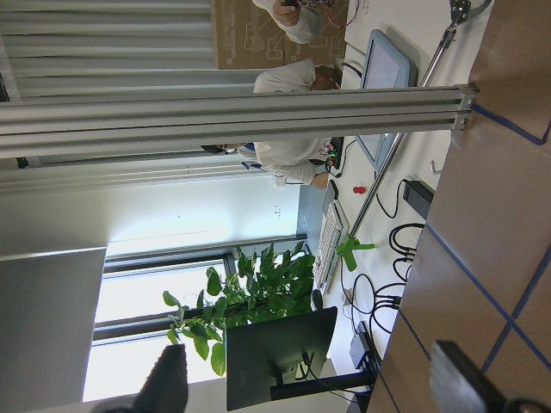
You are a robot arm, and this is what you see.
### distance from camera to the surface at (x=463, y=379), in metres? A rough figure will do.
0.12 m

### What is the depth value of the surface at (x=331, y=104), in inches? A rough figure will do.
22 in

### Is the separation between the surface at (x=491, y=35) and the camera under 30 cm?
no

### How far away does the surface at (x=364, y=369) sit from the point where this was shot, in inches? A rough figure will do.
50 in

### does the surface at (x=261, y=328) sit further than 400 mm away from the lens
yes

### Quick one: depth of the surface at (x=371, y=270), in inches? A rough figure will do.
47 in

